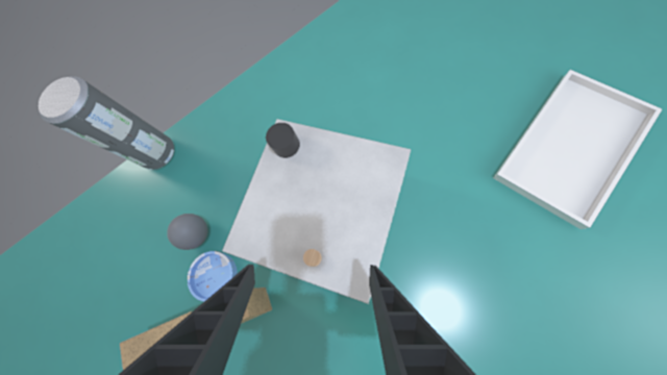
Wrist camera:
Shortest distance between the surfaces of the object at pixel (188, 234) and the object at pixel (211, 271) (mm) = 11
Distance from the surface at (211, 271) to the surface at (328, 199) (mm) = 179
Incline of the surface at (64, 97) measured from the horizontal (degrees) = 0
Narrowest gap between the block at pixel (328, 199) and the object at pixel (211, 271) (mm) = 24
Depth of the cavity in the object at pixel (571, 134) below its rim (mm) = 10
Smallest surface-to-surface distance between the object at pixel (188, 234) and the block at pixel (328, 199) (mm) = 59
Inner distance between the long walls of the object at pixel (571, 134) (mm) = 89
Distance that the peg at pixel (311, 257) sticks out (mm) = 8
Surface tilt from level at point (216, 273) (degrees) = 0
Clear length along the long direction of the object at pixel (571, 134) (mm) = 152
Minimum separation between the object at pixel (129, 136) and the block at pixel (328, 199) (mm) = 164
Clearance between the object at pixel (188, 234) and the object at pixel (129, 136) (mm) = 91
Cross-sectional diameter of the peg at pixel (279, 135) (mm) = 28
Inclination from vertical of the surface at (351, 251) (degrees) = 90
